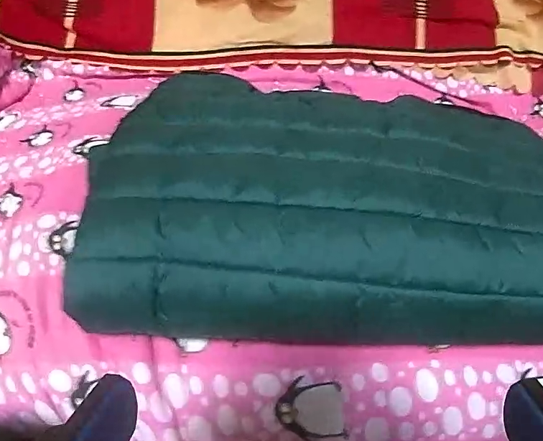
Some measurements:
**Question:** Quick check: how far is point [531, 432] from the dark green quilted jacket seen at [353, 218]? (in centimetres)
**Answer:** Around 19.8 cm.

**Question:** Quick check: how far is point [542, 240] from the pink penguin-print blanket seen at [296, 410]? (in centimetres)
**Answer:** Around 21.8 cm.

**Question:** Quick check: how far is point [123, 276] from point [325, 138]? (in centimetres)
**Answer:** Around 17.6 cm.

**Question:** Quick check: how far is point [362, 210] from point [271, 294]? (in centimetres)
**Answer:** Around 7.9 cm.

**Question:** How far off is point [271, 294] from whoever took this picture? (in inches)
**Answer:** 10.5 in or so.

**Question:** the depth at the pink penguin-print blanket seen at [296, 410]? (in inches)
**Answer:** About 11.7 in.

